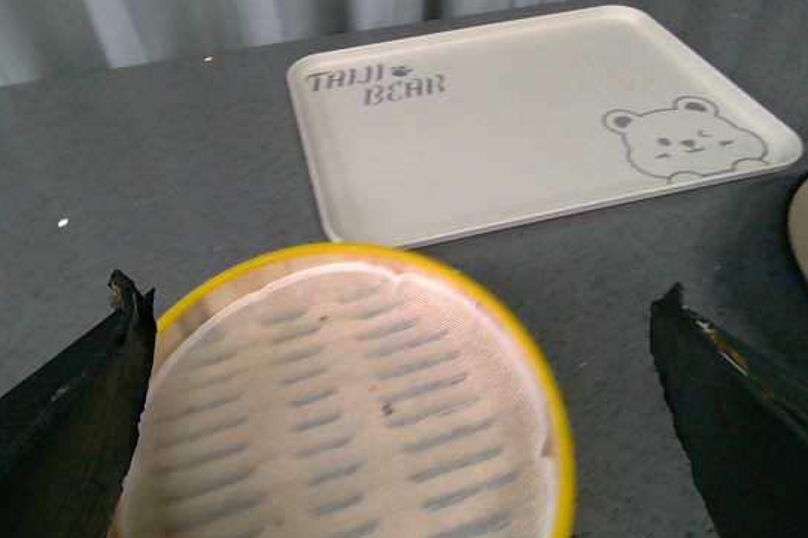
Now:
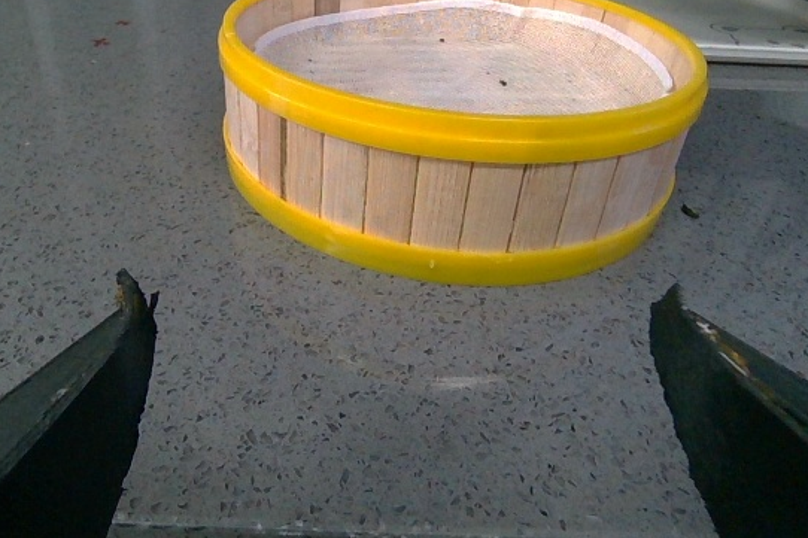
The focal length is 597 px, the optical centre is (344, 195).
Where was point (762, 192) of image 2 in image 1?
[645, 482]
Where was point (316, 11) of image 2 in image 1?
[187, 331]
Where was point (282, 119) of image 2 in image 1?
out of view
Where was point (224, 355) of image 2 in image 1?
out of view
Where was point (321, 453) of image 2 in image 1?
out of view
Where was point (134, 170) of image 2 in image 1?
out of view
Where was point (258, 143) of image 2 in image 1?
out of view
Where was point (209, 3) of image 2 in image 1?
[81, 208]
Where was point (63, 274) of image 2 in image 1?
out of view
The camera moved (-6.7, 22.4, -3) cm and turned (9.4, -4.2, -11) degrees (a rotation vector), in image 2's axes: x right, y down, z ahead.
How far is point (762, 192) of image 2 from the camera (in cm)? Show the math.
Same point in image 1: (645, 482)
Lens distortion: small
With the camera's turn undone = (645, 482) rotated by (-9.4, 4.2, 11) degrees = (659, 697)
Disparity in y = 697 - 192 = 505 px
Pixels from centre = 697 - 195 = 502 px
Depth = (focal length · move down - pixels from centre · move ahead) / disparity = (597 · 22.4 - 502 · (-3)) / 505 = (13372.8 - (-1506)) / 505 = 14878.8 / 505 = 29.5 cm
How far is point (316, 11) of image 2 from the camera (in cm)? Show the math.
Same point in image 1: (187, 331)
Lens distortion: small
With the camera's turn undone = (187, 331) rotated by (-9.4, 4.2, 11) degrees = (193, 405)
Disparity in y = 405 - 11 = 394 px
Pixels from centre = 405 - 195 = 210 px
Depth = (focal length · move down - pixels from centre · move ahead) / disparity = (597 · 22.4 - 210 · (-3)) / 394 = (13372.8 - (-630)) / 394 = 14002.8 / 394 = 35.5 cm
